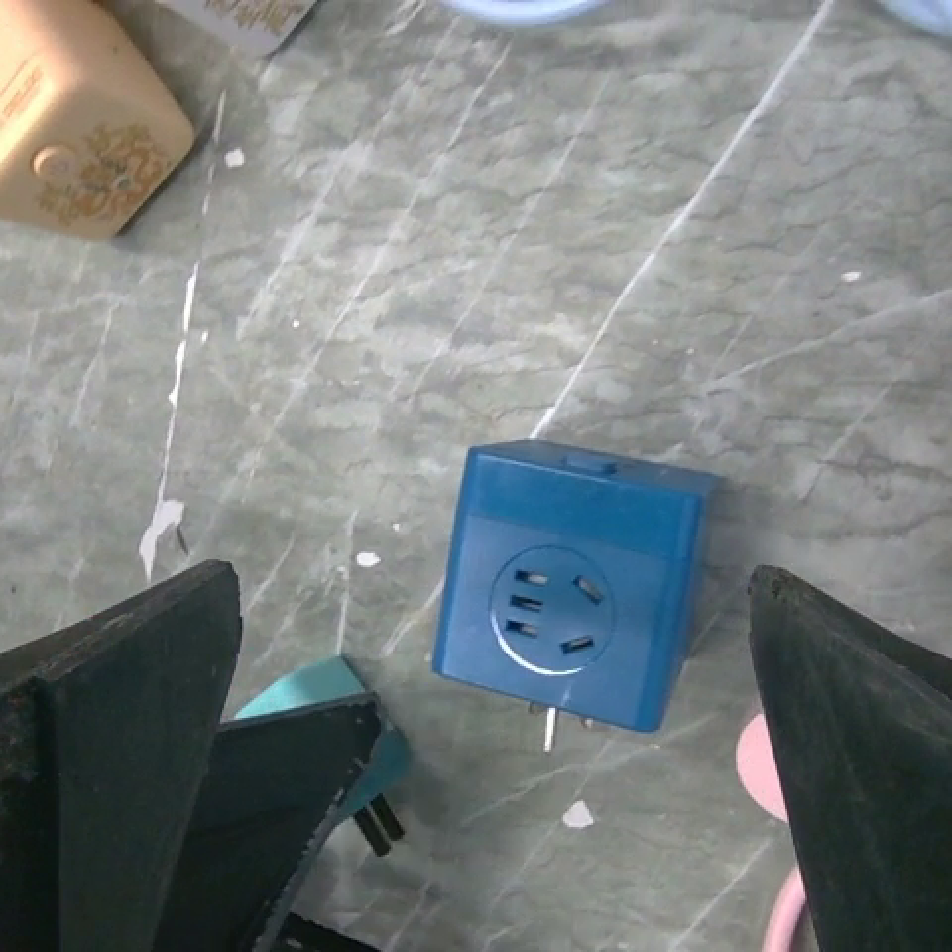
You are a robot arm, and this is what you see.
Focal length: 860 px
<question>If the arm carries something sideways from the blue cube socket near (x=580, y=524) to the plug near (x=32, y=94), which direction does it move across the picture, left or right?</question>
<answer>Left</answer>
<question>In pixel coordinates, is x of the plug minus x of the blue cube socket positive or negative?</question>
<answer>Negative</answer>
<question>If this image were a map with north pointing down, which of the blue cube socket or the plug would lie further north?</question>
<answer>The blue cube socket</answer>
